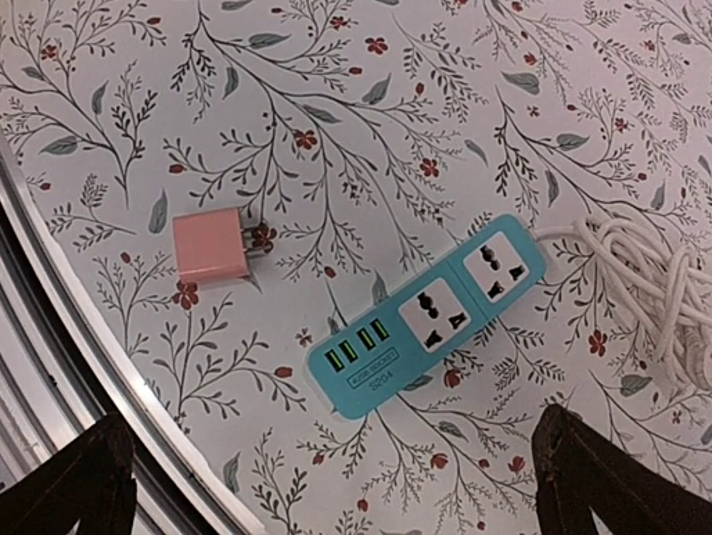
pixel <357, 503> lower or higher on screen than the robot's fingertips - lower
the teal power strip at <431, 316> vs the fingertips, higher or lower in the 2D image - higher
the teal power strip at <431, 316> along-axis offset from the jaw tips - 15.1 cm
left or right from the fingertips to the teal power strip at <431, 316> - right
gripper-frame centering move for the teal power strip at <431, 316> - 6.0 cm right, then 8.7 cm down
